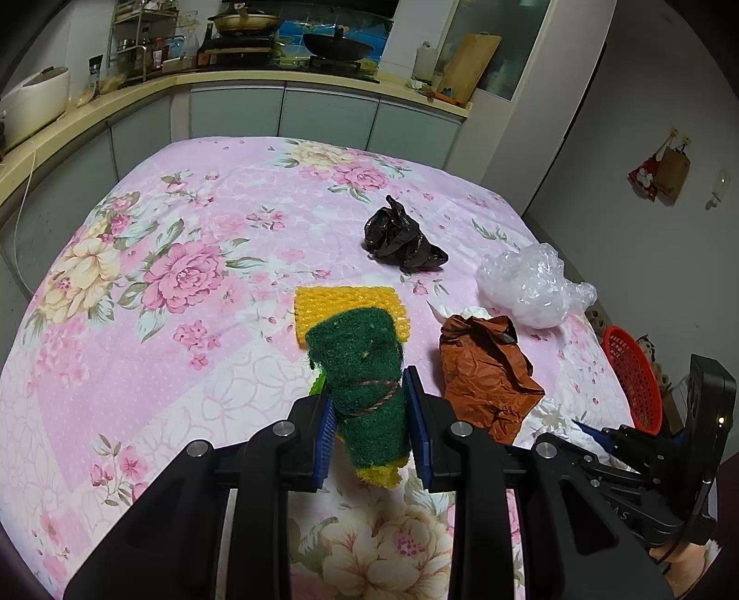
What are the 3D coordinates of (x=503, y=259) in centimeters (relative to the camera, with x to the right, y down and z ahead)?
(12.8, -4.5, 24.7)

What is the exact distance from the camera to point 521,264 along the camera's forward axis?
22.8 cm

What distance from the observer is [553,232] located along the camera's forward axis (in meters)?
2.02

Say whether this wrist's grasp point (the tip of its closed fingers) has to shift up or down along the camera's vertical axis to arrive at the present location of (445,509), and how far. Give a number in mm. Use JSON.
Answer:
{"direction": "down", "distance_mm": 88}

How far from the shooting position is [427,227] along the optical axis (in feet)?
1.08

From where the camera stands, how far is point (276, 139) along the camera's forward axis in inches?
15.35

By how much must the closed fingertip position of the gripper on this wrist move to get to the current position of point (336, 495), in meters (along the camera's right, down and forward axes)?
(-0.017, 0.068, 0.000)

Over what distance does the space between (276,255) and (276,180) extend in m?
0.14

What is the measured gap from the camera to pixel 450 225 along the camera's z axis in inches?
13.83

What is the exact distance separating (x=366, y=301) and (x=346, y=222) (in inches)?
5.00

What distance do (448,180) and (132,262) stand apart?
0.48 metres

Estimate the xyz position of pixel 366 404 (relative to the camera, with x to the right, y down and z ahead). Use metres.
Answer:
(-0.001, 0.033, 0.093)

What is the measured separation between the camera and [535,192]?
3.382 feet

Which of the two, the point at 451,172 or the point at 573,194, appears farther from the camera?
the point at 573,194

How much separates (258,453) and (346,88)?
1139 millimetres

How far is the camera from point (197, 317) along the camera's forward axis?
0.590 ft

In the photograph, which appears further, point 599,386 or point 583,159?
point 583,159

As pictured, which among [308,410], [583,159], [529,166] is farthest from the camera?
[583,159]

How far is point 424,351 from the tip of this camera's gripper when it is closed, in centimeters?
9.2

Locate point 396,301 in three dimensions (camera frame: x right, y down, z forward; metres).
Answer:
(0.021, -0.004, 0.215)

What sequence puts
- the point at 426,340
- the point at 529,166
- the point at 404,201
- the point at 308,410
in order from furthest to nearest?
the point at 529,166
the point at 404,201
the point at 426,340
the point at 308,410

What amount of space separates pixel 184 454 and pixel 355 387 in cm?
6.0

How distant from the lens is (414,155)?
1109 mm

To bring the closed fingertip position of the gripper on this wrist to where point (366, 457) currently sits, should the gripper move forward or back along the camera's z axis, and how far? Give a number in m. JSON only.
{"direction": "back", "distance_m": 0.039}

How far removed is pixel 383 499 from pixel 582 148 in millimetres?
2591

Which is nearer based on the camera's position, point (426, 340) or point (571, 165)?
point (426, 340)

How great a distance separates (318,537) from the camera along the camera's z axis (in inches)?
4.39
